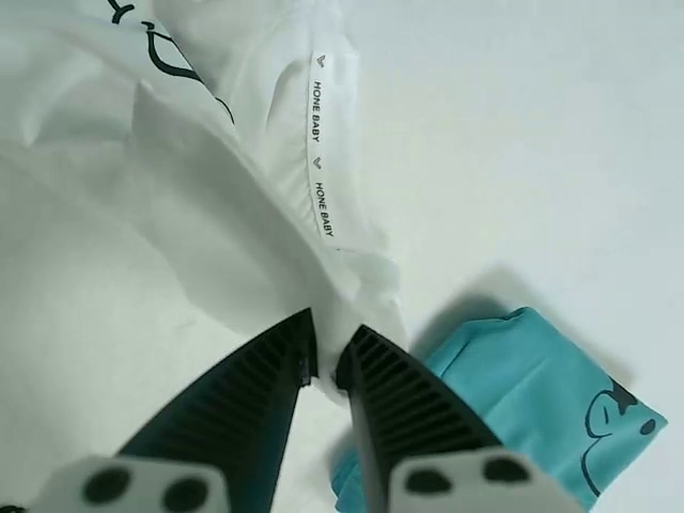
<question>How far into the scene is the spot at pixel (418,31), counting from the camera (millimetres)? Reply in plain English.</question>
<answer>238 millimeters from the camera.</answer>
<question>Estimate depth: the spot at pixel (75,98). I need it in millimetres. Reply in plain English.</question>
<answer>Around 195 millimeters.</answer>
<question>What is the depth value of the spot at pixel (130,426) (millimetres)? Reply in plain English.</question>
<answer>Close to 252 millimeters.</answer>
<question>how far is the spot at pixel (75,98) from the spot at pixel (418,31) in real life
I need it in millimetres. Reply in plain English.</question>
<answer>Approximately 158 millimeters.</answer>
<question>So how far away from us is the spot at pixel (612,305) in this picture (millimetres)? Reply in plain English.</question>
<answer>The spot at pixel (612,305) sits about 292 millimeters away.</answer>
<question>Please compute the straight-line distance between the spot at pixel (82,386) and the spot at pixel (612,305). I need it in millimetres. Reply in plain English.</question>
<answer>That's roughly 299 millimeters.</answer>
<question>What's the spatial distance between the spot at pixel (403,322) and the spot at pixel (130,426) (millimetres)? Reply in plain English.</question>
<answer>About 154 millimeters apart.</answer>
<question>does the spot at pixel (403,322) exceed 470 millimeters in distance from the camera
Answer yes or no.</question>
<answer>No</answer>
